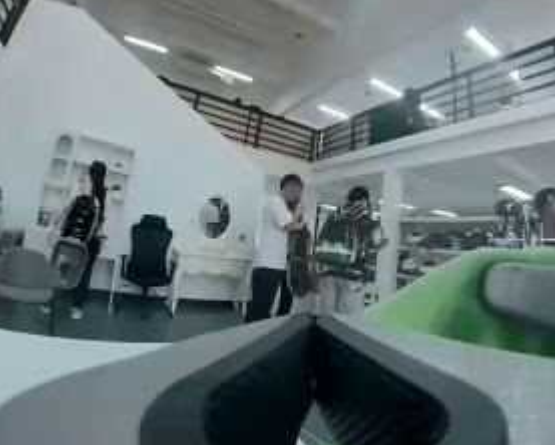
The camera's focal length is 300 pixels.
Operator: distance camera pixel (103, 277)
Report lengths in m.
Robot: 3.112
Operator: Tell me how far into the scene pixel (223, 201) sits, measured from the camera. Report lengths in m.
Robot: 3.879
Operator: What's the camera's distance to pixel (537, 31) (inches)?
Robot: 107.9
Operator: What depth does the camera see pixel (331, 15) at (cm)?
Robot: 469.9
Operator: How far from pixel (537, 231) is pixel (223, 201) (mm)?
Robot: 3777
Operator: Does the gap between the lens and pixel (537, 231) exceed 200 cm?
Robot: Yes.
